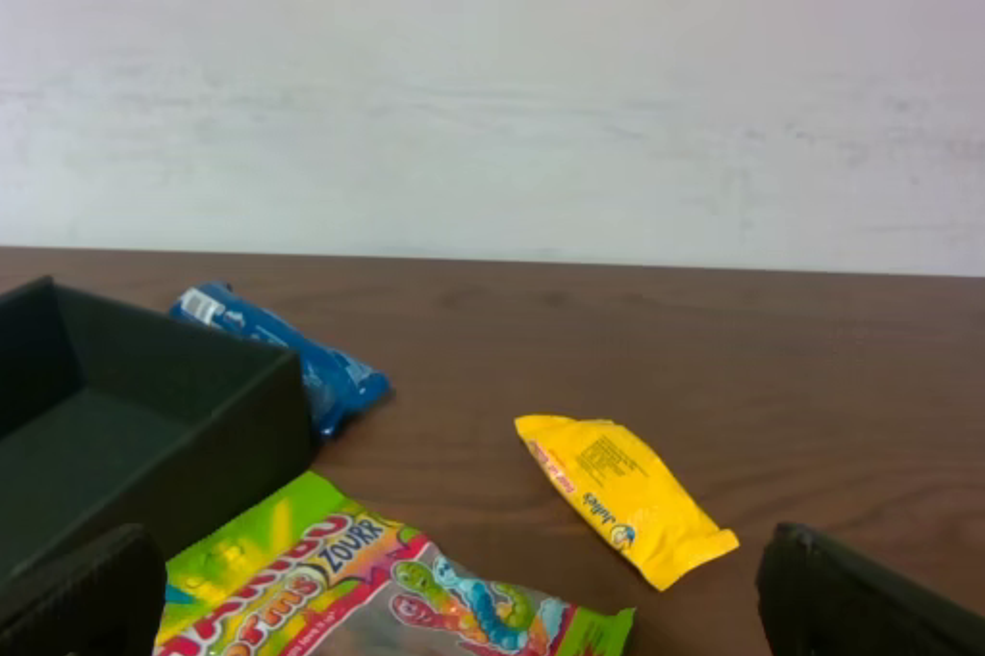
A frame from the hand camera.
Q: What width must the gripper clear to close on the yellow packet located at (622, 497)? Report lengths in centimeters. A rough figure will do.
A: 5
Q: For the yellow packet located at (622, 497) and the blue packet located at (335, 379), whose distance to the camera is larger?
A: blue packet
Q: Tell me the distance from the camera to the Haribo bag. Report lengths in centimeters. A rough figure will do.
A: 25
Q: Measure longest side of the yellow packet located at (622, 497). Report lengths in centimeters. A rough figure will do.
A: 12
